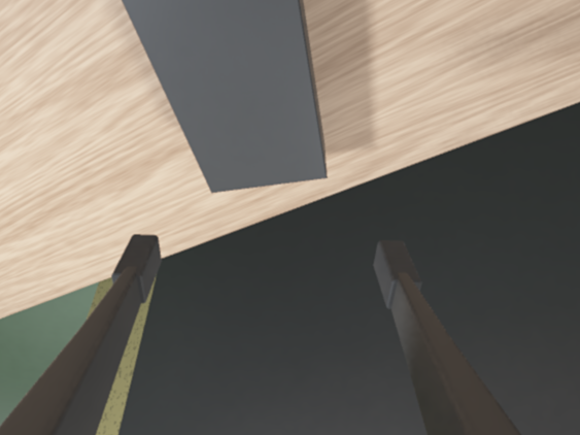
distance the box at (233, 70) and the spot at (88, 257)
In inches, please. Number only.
11

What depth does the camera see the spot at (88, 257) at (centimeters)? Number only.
39

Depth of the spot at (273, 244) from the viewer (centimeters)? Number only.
71

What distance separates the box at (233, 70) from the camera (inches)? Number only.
8

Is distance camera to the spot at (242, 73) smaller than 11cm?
No

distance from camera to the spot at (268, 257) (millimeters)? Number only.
701

